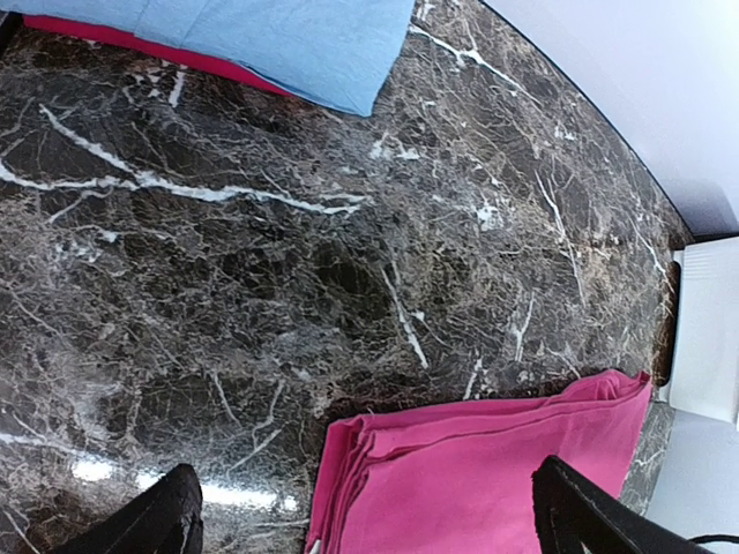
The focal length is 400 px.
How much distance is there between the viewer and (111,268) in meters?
0.199

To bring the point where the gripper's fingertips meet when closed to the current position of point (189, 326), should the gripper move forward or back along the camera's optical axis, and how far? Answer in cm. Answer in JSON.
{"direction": "forward", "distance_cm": 12.9}

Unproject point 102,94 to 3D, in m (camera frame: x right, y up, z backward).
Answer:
(-0.160, 0.115, -0.192)

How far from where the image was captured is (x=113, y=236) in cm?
20.0

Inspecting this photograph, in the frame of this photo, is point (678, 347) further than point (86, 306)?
Yes

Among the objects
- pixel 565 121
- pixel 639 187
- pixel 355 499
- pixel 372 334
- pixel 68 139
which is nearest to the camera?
pixel 68 139

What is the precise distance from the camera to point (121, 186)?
0.201 meters

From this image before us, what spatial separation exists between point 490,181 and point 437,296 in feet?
0.393

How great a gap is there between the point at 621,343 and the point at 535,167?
289 mm

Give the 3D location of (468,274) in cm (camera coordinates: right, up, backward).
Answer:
(9.0, 0.4, -32.1)

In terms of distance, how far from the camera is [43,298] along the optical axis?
0.179m

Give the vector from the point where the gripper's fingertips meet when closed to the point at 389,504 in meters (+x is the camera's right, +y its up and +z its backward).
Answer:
(0.019, -0.109, -0.160)

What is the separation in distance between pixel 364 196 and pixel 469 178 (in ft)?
0.349

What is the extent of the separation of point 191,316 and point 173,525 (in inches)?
6.28

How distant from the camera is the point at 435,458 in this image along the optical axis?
268 millimetres

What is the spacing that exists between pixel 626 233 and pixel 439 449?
42.3 centimetres

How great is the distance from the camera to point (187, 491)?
8.6cm

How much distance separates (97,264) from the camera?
19.5 centimetres

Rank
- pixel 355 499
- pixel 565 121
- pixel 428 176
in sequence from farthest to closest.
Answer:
1. pixel 565 121
2. pixel 428 176
3. pixel 355 499

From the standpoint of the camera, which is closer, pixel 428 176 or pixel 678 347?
pixel 428 176

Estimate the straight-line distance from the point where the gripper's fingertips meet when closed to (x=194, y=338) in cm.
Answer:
16.6

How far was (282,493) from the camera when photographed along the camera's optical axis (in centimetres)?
24.4

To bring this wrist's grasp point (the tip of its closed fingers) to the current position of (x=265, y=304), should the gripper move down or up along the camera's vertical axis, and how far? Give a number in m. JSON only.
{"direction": "up", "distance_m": 0.038}

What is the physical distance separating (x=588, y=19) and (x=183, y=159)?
45.1 centimetres

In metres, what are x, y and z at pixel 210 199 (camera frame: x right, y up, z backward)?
(-0.091, 0.048, -0.227)

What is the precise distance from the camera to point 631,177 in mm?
491

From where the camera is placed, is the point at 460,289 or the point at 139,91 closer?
the point at 139,91
